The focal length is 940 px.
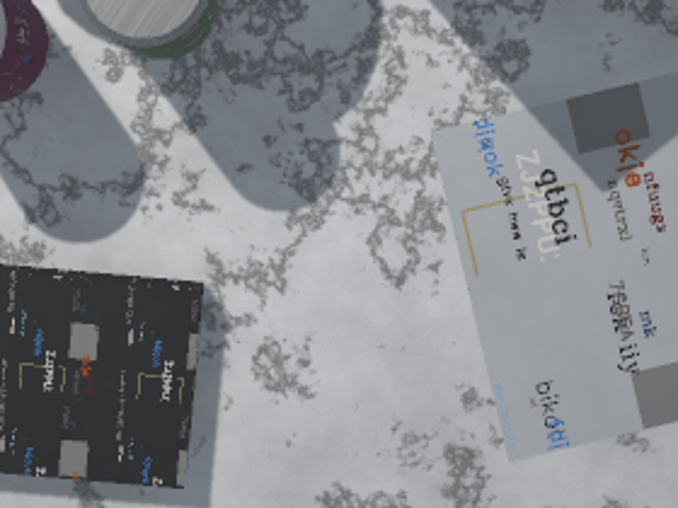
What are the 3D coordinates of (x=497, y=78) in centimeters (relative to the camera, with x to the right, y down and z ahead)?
(9.7, -10.8, 57.6)

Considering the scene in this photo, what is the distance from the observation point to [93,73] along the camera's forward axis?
550 millimetres

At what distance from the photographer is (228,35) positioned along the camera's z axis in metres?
0.56

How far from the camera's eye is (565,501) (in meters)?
0.62

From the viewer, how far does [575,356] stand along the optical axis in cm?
60.7

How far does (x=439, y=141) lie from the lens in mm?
578

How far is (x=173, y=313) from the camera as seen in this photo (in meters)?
0.55

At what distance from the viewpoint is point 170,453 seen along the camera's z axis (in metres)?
0.56

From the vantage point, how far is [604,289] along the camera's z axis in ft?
1.98

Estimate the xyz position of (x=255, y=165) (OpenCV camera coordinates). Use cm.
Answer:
(-5.1, -5.4, 56.9)

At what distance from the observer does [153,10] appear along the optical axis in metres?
0.43
